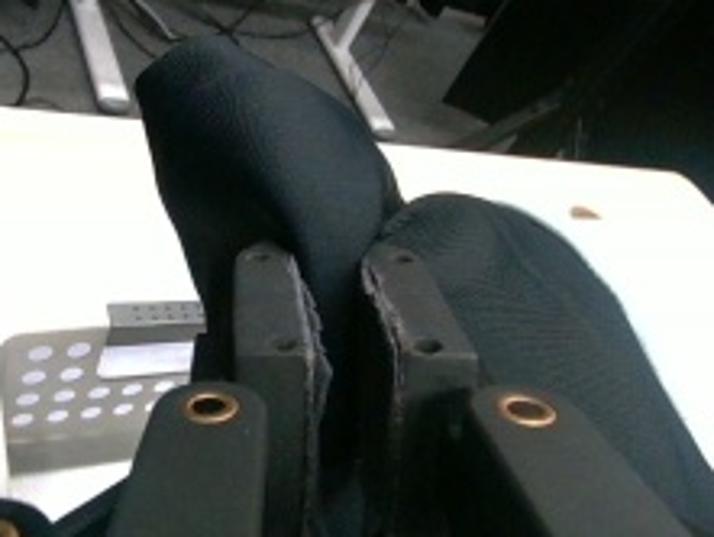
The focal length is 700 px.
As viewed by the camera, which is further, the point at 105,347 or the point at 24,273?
the point at 24,273

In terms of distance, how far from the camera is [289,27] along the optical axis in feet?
6.765

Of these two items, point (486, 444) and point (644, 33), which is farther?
point (644, 33)

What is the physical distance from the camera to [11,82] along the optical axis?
53.70 inches

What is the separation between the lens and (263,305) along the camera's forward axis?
8.7 centimetres

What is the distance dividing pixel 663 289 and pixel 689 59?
125.7 centimetres

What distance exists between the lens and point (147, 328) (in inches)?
10.13

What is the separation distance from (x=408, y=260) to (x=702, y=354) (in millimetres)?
556

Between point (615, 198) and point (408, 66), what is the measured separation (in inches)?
62.71

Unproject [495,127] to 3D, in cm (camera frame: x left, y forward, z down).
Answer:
(-34.5, 183.1, -35.8)

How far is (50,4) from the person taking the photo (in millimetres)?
1582

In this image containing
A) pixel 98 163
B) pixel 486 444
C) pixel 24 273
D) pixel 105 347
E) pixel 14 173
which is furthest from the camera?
pixel 98 163

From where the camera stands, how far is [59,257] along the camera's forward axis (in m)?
0.351

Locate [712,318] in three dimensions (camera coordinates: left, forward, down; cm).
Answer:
(-29.8, 64.0, 4.2)

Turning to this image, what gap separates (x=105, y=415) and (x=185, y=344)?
0.051m

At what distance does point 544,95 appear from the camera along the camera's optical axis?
1.841 m

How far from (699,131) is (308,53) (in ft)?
3.338

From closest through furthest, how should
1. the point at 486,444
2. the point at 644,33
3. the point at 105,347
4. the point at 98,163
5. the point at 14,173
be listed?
the point at 486,444 < the point at 105,347 < the point at 14,173 < the point at 98,163 < the point at 644,33

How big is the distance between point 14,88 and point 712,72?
1494mm

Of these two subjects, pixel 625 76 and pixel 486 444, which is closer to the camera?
pixel 486 444

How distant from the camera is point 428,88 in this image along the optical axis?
86.38 inches

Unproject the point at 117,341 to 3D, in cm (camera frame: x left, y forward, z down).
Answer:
(9.0, 25.5, 2.8)

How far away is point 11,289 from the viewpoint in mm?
323
